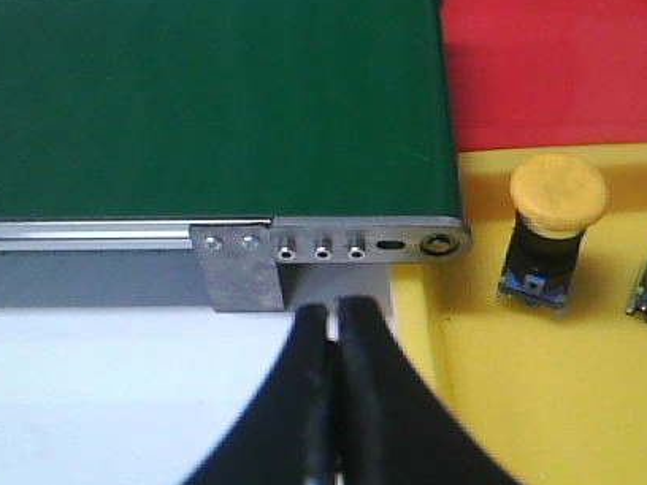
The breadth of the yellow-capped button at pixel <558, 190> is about 0.037 metres.
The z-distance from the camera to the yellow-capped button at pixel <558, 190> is 0.309 metres.
